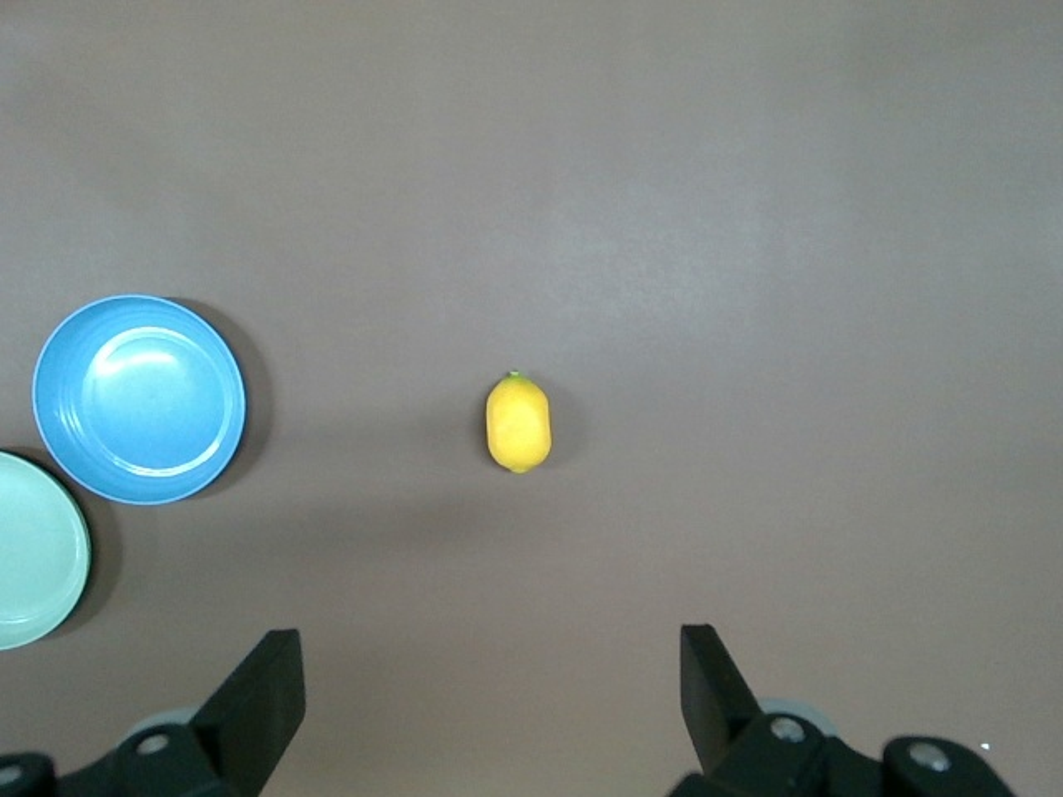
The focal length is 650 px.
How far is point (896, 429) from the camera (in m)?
0.62
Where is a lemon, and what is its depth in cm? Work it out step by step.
Position in the image: (517, 424)
Opposite edges: (519, 372), (519, 474)
Size in pixels = 474 − 372 = 102 px
Real size ≈ 9.1 cm
Depth = focal length × real size ÷ size in pixels = 650 × 9.1 ÷ 102 = 58.0 cm
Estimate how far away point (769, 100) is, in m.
0.59
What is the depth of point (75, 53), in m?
0.59
